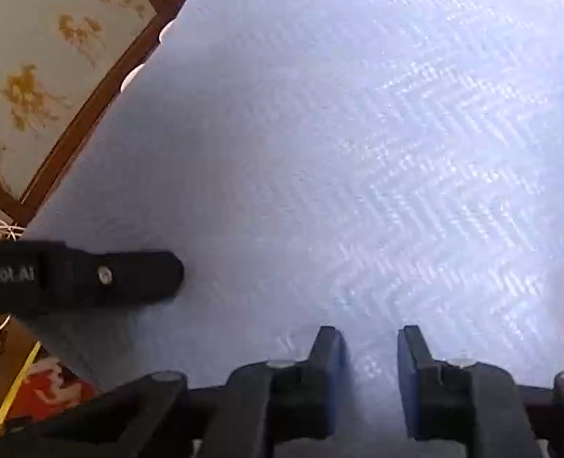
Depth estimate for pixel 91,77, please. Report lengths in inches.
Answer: About 51.6 in
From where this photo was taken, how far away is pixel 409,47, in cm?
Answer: About 19.0 cm
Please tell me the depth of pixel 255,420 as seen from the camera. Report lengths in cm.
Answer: About 7.4 cm
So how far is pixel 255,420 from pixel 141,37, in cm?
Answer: About 149.4 cm
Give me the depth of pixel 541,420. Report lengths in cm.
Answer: About 7.5 cm
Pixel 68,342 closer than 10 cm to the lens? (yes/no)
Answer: No
